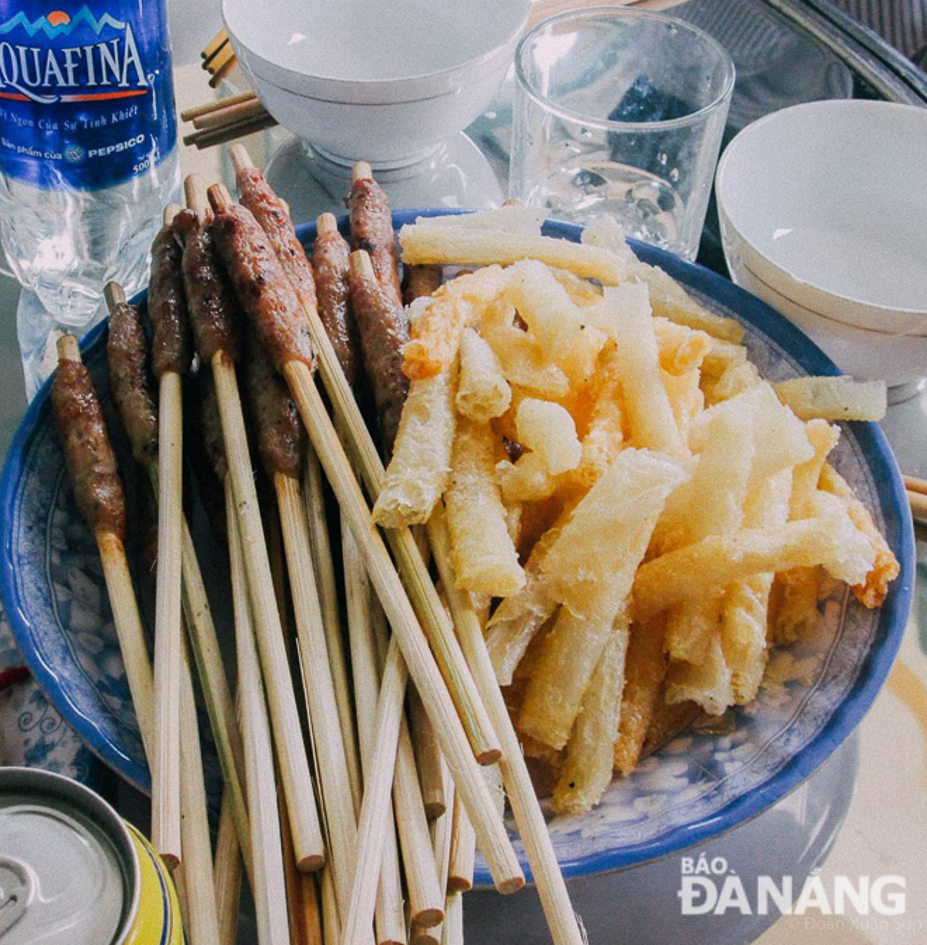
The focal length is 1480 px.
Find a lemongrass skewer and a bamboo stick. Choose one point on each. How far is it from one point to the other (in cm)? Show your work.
Lemongrass skewer: at (395, 611), depth ≈ 39.1 cm
Bamboo stick: at (395, 537), depth ≈ 40.5 cm
Difference across the image ≈ 1.9 cm
Depth difference = 40.5 - 39.1 = 1.4 cm
Total distance = √(difference across the image² + depth difference²) = √(1.9² + 1.4²) = 2.4 cm
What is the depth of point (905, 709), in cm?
48.2
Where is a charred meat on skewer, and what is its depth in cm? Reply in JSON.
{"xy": [381, 347], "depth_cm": 45.8}
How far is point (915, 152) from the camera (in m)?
0.59
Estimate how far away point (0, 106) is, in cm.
49.3
